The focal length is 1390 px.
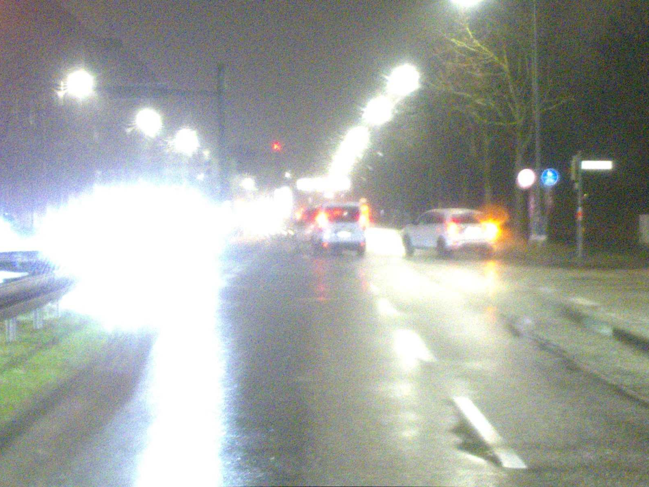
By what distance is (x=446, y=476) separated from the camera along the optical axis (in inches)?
323

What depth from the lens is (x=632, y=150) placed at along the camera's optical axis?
45747mm

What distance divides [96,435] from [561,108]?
157 ft

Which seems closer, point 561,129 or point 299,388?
point 299,388

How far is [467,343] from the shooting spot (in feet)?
52.1

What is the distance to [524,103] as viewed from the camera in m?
57.8

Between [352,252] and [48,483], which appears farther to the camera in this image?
[352,252]

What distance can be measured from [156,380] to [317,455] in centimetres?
421

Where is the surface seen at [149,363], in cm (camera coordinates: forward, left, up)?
(1402, 177, -120)

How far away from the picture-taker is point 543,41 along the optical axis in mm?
56040

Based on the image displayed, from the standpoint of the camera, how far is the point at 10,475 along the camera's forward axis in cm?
827

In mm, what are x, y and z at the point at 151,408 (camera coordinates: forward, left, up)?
(11086, 1380, -1301)

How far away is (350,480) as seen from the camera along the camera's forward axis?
807 centimetres

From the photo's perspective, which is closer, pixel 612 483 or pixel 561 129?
pixel 612 483

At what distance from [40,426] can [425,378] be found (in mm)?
4418

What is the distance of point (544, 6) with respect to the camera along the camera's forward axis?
5574 cm

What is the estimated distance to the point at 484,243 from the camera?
1749 inches

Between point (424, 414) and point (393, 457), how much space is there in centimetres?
192

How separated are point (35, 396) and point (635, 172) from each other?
123 feet

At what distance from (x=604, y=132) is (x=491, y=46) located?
12.3 m

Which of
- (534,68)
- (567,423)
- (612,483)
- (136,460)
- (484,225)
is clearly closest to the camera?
(612,483)

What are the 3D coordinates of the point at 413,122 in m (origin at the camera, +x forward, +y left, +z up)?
(76.40, -4.88, 6.59)

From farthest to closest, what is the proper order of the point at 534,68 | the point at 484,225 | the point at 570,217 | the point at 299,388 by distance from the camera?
the point at 534,68 > the point at 570,217 > the point at 484,225 > the point at 299,388
